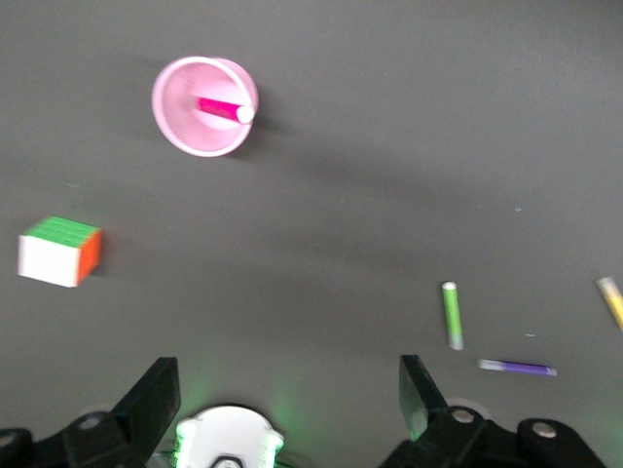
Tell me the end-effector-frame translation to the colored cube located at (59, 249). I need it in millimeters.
left by 299; up by 23; forward by 292

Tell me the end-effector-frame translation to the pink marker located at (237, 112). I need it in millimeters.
left by 63; up by 162; forward by 203

